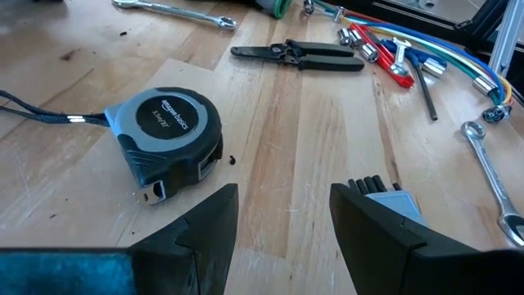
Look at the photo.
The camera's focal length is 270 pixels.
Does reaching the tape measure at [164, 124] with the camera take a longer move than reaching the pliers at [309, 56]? no
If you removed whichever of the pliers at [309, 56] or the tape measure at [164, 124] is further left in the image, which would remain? the pliers
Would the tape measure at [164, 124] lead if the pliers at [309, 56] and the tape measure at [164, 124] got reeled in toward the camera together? yes
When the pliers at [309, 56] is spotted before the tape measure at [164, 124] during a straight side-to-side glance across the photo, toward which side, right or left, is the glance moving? left
